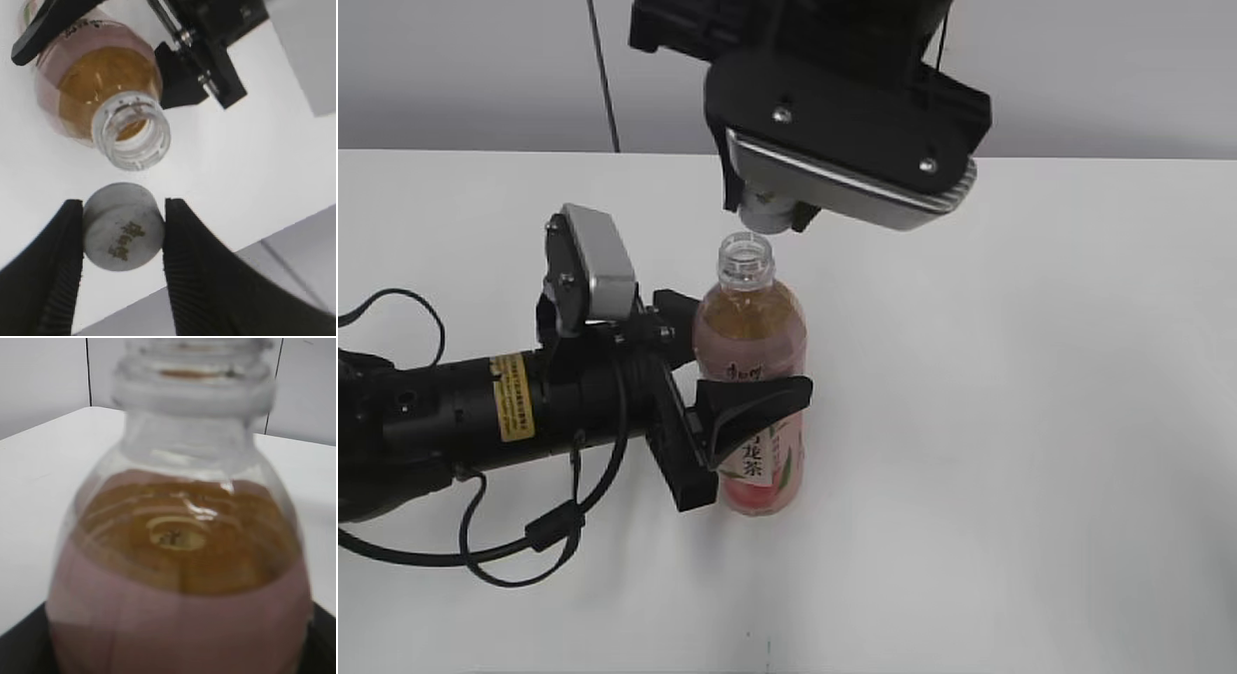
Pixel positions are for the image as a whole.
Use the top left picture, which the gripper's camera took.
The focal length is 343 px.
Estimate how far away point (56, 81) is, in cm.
15.8
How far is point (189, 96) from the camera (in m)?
0.216
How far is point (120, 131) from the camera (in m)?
0.137
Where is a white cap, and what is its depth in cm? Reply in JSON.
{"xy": [122, 236], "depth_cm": 12.0}
